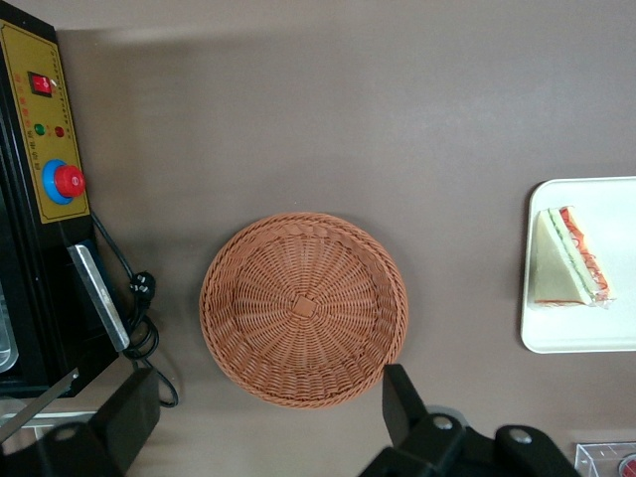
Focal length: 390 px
The distance of the tray at pixel column 578, row 333 from the surface at column 595, row 130 is about 300 millimeters.
The distance of the basket at pixel column 304, row 308 from the sandwich at pixel column 566, row 260 is about 365 millimeters.
The distance of the surface at column 203, row 233 from the surface at column 164, row 233 is about 59 millimeters.
The distance of the surface at column 105, row 462 from the surface at column 532, row 57 is about 620 millimeters.
The distance of the surface at column 505, row 282 from the surface at column 529, row 108 is about 250 millimeters.
